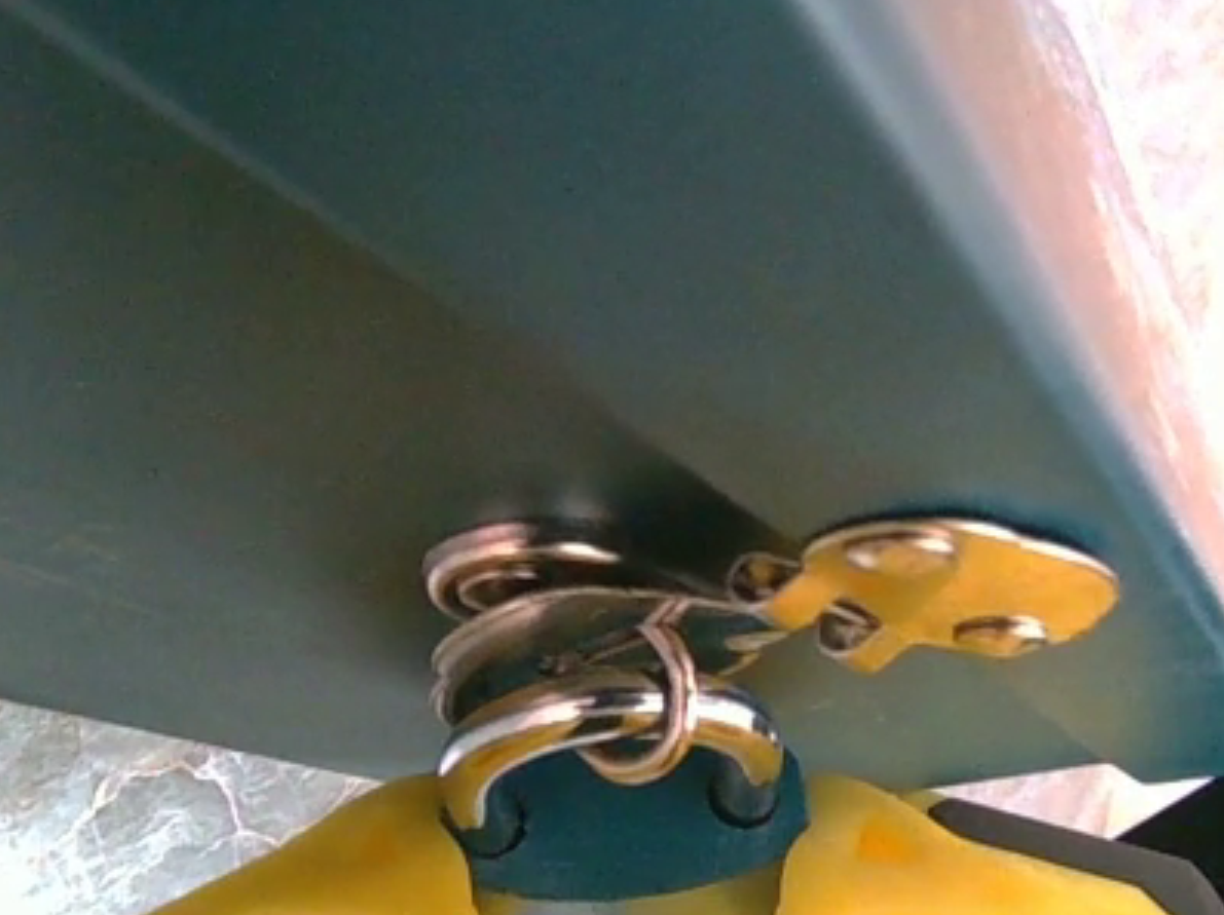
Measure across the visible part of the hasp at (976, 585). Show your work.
Actual size ≈ 2.0 cm
Endpoints: (760, 609), (1112, 571)
Size in the image = √((1112 - 760)² + (609 - 571)²) = 354 px
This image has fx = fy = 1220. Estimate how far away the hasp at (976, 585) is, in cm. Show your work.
Distance = focal length · actual size / size in the image = 1220 · 2.0 / 354 = 6.9 cm
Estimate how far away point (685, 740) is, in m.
0.077
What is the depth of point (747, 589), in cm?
7.6
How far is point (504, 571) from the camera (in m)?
0.076
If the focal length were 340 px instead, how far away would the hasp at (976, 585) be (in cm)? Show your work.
Distance = focal length · actual size / size in the image = 340 · 2.0 / 354 = 1.9 cm
